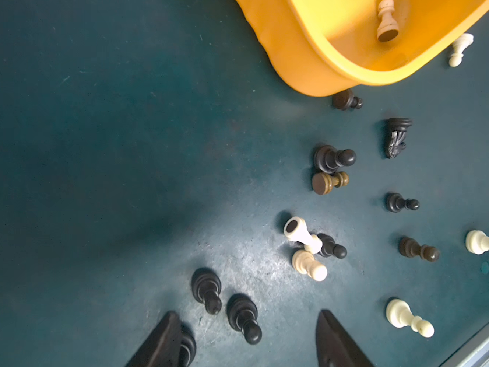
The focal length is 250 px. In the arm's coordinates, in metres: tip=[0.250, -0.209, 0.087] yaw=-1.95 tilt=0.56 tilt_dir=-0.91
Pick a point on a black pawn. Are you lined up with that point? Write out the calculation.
Black pawn: pixel (204, 281)
Going straight down, the gripper lands at: (214, 272)
Offset right in the picture ≈ -0.007 m
Offset up in the picture ≈ -0.004 m
Picture right, in the arm's axes = (cos(yaw), sin(yaw)) = (cos(-1.95), sin(-1.95)) = (-0.370, -0.929)
Picture up, in the arm's axes = (-sin(yaw), cos(yaw)) = (0.929, -0.370)
Move = offset right × picture right + offset up × picture up = -0.007 × (-0.370, -0.929) + (-0.004) × (0.929, -0.370) = (-0.001, 0.008) m
Target = tip + move = (0.250, -0.209) + (-0.001, 0.008) = (0.249, -0.201) m
Distance to move = √((-0.001)² + 0.008²) = 0.008 m
Lined up (within 0.02 m)? 0.008 < 0.02, so yes
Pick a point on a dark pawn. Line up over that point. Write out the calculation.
Dark pawn: pixel (241, 307)
Going straight down, the gripper lands at: (214, 272)
Offset right in the picture ≈ 0.018 m
Offset up in the picture ≈ -0.023 m
Picture right, in the arm's axes = (cos(yaw), sin(yaw)) = (cos(-1.95), sin(-1.95)) = (-0.370, -0.929)
Picture up, in the arm's axes = (-sin(yaw), cos(yaw)) = (0.929, -0.370)
Move = offset right × picture right + offset up × picture up = 0.018 × (-0.370, -0.929) + (-0.023) × (0.929, -0.370) = (-0.028, -0.008) m
Target = tip + move = (0.250, -0.209) + (-0.028, -0.008) = (0.222, -0.217) m
Distance to move = √((-0.028)² + (-0.008)²) = 0.029 m
Lined up before the move (within 0.02 m)? 0.029 ≥ 0.02, so no
